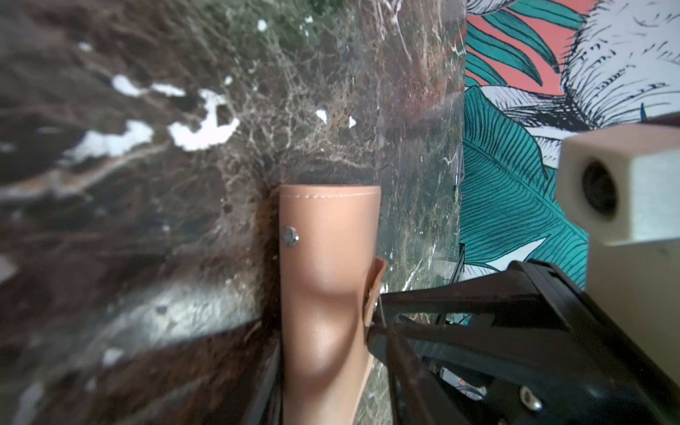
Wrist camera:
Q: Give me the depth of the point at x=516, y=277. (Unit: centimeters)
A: Looks like 11.0 centimeters.
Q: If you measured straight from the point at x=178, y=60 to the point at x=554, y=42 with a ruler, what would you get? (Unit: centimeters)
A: Around 64.5 centimeters, point to point.
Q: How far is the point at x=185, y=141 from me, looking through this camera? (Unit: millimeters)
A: About 64 millimeters from the camera.
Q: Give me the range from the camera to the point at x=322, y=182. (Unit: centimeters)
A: That's 11.5 centimeters.
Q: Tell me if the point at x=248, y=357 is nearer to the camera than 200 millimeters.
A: yep
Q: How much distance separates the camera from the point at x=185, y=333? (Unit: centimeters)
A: It's 6.7 centimeters away.
